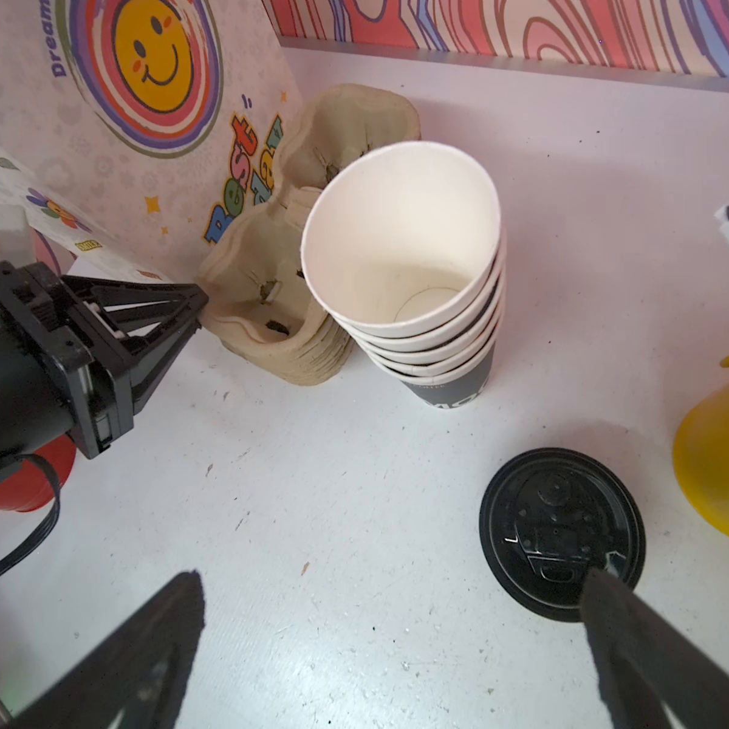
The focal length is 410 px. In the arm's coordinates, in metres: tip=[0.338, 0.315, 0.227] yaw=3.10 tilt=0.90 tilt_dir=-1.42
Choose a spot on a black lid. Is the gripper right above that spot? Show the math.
Black lid: at (559, 512)
Going straight down, the gripper lands at: (467, 569)
Gap right in the image ≈ 0.063 m
Gap up in the image ≈ 0.033 m
Image right, in the arm's axes = (cos(yaw), sin(yaw)) = (cos(3.10), sin(3.10)) = (-0.999, 0.042)
Image up, in the arm's axes = (-sin(yaw), cos(yaw)) = (-0.042, -0.999)
Move = gap right * image right + gap up * image up = 0.063 * (-0.999, 0.042) + 0.033 * (-0.042, -0.999) = (-0.064, -0.030) m
New position = tip + move = (0.338, 0.315) + (-0.064, -0.030) = (0.274, 0.285) m
Distance to move = sqrt((-0.064)^2 + (-0.030)^2) = 0.071 m
Lined up (within 0.02 m)? 0.071 >= 0.02, so no
